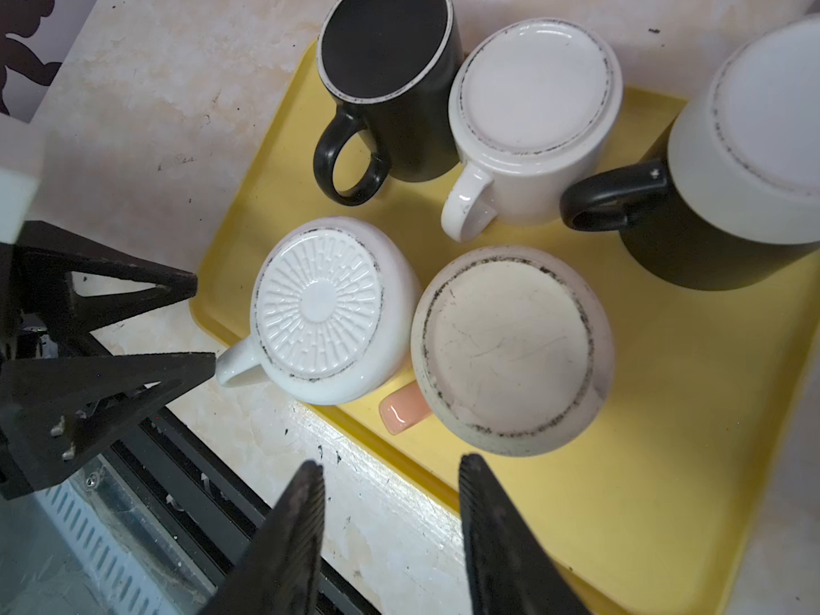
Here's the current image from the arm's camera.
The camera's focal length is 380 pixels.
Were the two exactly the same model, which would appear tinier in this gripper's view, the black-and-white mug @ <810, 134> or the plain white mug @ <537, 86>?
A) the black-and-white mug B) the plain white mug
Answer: B) the plain white mug
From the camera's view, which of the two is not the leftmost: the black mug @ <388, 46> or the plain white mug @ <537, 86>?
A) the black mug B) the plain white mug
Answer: B) the plain white mug
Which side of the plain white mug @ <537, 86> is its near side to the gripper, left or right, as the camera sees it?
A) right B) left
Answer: B) left
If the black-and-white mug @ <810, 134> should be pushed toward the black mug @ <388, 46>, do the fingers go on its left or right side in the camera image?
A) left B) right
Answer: B) right
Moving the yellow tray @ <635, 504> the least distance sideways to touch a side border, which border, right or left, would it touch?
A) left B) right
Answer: B) right
